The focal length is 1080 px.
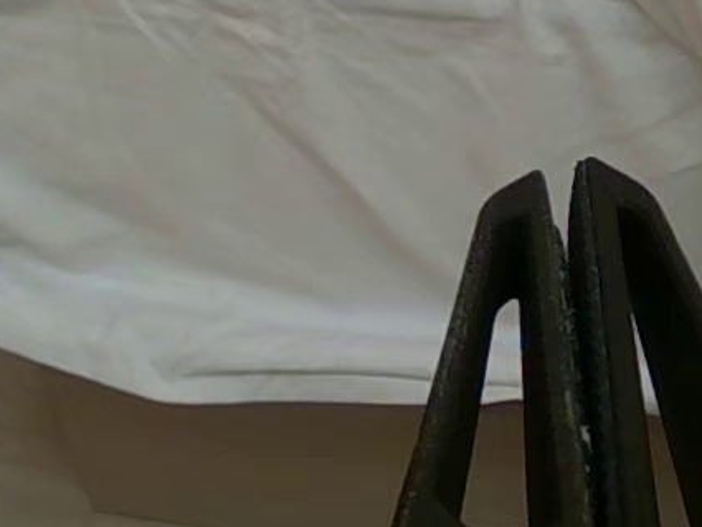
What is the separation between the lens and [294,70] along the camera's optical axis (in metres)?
0.50

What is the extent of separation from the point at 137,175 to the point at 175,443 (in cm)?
30.8

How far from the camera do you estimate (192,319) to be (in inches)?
23.66

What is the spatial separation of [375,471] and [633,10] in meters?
0.44

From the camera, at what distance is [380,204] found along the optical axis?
0.54 metres

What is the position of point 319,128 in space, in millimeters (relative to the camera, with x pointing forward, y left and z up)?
(519, 14, 65)

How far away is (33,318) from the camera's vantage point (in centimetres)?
61.8

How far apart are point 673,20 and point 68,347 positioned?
370mm

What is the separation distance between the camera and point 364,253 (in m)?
0.56

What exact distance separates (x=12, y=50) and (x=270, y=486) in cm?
41.5

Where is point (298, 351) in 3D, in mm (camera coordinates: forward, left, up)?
(587, 27, -47)

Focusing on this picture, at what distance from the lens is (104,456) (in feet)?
2.83

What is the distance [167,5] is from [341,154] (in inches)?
4.12

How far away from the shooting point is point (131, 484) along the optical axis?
2.901 feet

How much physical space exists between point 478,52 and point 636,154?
83 millimetres

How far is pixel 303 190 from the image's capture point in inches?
21.52

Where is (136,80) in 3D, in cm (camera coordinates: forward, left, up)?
(53.2, 10.2, 8.9)

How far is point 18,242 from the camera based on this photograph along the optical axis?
0.62 m
